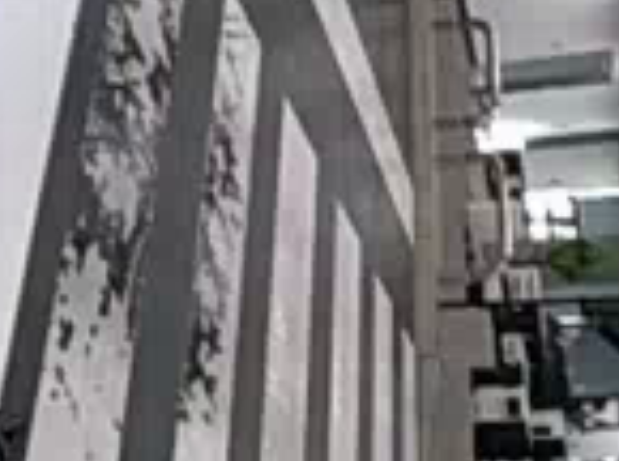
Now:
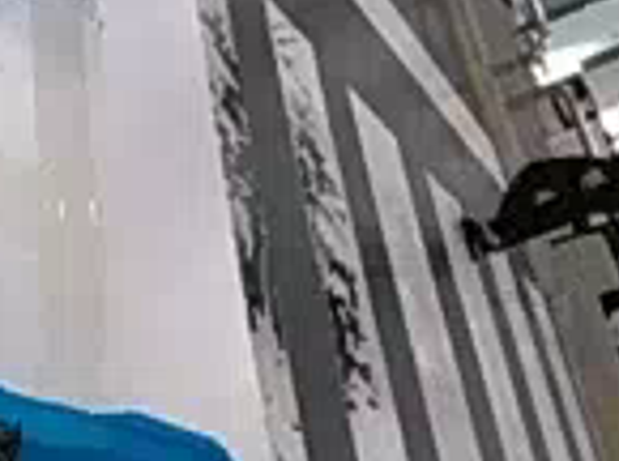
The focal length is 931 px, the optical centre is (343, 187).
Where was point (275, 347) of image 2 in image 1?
[121, 337]
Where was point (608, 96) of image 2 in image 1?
[539, 179]
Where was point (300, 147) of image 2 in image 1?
[216, 143]
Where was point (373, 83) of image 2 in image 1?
[311, 100]
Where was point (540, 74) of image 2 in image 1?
[481, 139]
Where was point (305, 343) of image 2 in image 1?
[154, 340]
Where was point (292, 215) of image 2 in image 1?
[184, 209]
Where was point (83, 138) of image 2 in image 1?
out of view
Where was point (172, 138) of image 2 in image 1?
out of view
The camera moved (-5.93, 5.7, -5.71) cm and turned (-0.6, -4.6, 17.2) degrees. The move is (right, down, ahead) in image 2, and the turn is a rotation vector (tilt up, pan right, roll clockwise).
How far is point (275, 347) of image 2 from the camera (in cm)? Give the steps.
Match in image 1: (121, 337)
Lens distortion: small
Corrected for the turn = (121, 337) rotated by (0.6, 4.6, -17.2) degrees = (250, 372)
Disparity in x = 250 - 275 = -25 px
Pixels from centre = 250 - 343 = -93 px
Depth = (focal length * move right - pixels from centre * move ahead) / disparity = (931 * (-5.93) - (-93) * (-5.71)) / (-25) = (-5520.83 - 531.03) / (-25) = -6051.86 / (-25) = 242.1 cm
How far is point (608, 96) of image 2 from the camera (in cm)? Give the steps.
Match in image 1: (539, 179)
Lens distortion: small
Corrected for the turn = (539, 179) rotated by (0.6, 4.6, -17.2) degrees = (605, 99)
Disparity in x = 605 - 608 = -3 px, too small to triangulate
Depth by eye ≈ 775.8 cm
